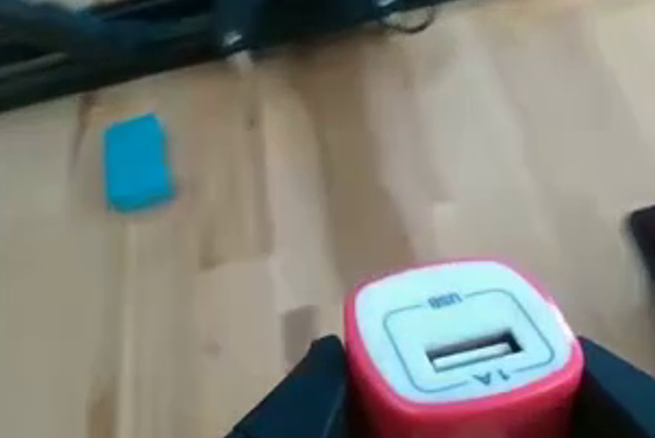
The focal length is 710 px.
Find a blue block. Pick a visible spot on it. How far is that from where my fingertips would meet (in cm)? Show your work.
Where the fingertips would meet: pixel (473, 369), depth ≈ 10.9 cm
Blue block: pixel (136, 138), depth ≈ 45.0 cm
Ahead = object depth - fingertip depth = 45.0 - 10.9 = 34.1 cm
Right of the fingertips ≈ -18.3 cm
Down from the fingertips ≈ -8.9 cm
Distance = √(ahead² + right² + down²) = √(34.1² + (-18.3)² + (-8.9)²) = 39.7 cm
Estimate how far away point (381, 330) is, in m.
0.095
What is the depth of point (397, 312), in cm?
9.8
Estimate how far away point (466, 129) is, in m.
0.429
